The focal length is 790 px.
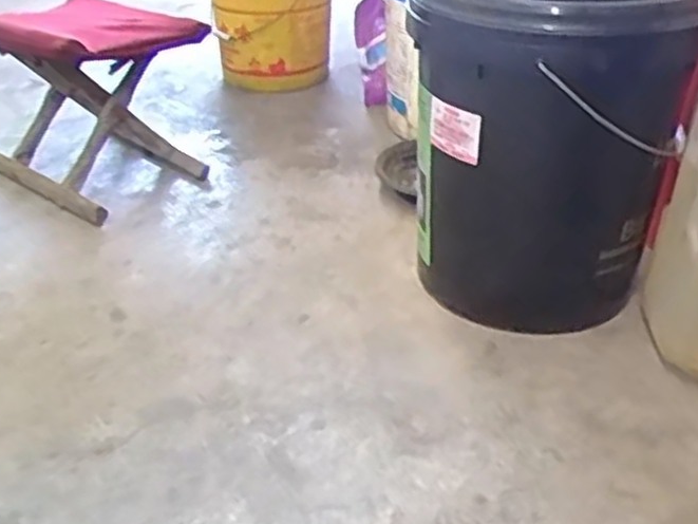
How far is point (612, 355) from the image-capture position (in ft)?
2.874

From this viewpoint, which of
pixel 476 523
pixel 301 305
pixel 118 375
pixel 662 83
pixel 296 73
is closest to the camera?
pixel 476 523

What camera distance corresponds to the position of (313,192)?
1223mm

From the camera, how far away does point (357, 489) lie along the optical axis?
0.721 m

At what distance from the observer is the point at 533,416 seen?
79.7 centimetres

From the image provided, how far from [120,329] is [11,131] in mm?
850

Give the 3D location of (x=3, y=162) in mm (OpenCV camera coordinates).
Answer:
(-562, -162, 1265)

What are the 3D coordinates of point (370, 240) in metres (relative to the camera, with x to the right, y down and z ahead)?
(0.030, -0.031, 1.115)

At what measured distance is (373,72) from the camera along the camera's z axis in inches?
58.16

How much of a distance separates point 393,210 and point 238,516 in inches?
23.08

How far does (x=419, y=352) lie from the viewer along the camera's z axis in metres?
0.893

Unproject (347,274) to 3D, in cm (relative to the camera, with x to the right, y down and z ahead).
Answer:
(-0.2, 1.6, 103.5)

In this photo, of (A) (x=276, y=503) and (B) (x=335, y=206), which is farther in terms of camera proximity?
(B) (x=335, y=206)

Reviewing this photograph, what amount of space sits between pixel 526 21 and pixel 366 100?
0.795m

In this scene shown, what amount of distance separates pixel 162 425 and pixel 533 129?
47.7 cm

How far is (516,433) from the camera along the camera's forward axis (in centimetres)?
77.6

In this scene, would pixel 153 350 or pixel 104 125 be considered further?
pixel 104 125

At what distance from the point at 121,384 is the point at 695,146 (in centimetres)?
63.2

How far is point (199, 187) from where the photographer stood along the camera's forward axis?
1.237 meters

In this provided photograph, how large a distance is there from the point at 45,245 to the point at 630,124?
2.499 ft

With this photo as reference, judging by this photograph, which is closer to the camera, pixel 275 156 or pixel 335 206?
pixel 335 206

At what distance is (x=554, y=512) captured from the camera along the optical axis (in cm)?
69.5

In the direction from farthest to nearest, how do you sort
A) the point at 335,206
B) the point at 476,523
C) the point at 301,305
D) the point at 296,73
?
the point at 296,73 → the point at 335,206 → the point at 301,305 → the point at 476,523
